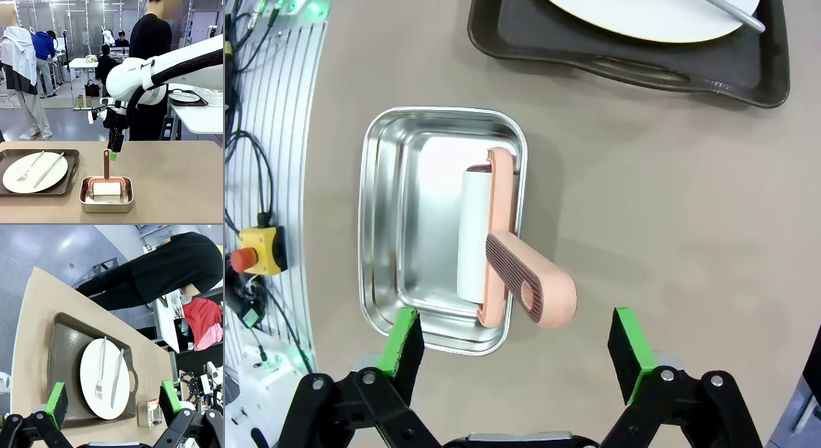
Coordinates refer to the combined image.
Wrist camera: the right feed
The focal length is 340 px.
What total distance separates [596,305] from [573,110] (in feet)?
0.553

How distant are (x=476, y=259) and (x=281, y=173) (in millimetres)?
455

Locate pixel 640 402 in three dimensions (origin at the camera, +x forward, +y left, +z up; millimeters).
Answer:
(81, -32, -47)

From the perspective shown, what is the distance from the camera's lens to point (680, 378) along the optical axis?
0.301 ft

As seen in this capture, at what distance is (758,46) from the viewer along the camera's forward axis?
233mm

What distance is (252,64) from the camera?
44.6cm

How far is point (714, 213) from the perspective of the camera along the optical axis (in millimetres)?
267

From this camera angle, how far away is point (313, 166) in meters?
0.304

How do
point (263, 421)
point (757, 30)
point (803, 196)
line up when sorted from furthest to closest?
point (263, 421)
point (803, 196)
point (757, 30)

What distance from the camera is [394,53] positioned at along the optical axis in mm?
279

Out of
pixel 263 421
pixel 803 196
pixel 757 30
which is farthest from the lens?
pixel 263 421

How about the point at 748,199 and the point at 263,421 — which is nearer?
the point at 748,199

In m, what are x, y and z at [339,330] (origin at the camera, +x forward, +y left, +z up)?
(0.329, 0.208, -0.113)

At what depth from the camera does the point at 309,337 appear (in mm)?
513

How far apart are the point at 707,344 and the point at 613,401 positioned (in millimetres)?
110

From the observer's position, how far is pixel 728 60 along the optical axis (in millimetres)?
241

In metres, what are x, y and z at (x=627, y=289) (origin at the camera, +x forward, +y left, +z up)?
(0.286, -0.091, -0.052)

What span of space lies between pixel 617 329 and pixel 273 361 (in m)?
0.683

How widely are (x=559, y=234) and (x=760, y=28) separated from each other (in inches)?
10.50

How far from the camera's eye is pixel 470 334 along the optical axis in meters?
0.271

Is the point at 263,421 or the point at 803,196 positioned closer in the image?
the point at 803,196

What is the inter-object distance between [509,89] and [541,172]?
0.077 meters
